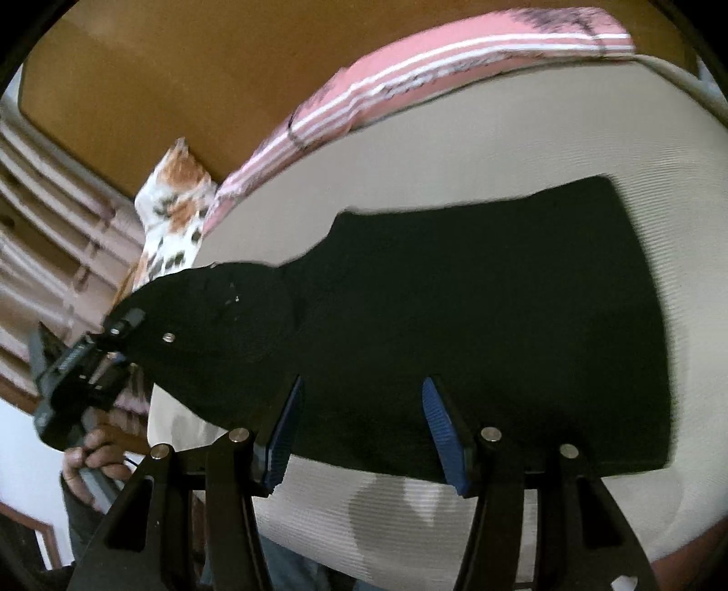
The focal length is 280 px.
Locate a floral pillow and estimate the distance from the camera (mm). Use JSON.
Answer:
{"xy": [174, 214], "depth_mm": 734}

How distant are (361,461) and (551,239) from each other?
207 millimetres

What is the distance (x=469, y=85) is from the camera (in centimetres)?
31.2

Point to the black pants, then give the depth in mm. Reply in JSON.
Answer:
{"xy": [455, 318], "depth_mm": 182}

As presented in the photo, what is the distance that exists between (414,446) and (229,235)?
54.4 cm

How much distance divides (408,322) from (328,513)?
160 mm

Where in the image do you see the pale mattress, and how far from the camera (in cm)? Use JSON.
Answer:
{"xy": [501, 137], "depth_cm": 23.6}

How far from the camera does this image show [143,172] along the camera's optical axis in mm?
705

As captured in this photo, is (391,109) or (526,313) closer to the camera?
(526,313)

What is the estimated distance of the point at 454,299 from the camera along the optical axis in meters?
0.19

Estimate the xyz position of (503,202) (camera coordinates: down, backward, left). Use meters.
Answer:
(-0.087, -0.198, -0.117)

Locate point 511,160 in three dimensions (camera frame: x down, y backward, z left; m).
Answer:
(-0.144, -0.217, -0.145)

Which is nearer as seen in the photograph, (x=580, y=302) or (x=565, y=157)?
(x=580, y=302)

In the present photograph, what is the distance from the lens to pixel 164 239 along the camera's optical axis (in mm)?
752

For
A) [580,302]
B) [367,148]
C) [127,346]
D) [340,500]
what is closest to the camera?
[580,302]

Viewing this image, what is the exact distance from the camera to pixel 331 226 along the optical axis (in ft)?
1.07

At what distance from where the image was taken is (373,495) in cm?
16.2

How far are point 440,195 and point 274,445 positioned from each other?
0.25 meters

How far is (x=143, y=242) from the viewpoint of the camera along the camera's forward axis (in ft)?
2.84

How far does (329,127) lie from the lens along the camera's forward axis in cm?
41.8

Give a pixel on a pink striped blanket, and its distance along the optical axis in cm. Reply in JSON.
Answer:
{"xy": [410, 77], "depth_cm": 31.5}
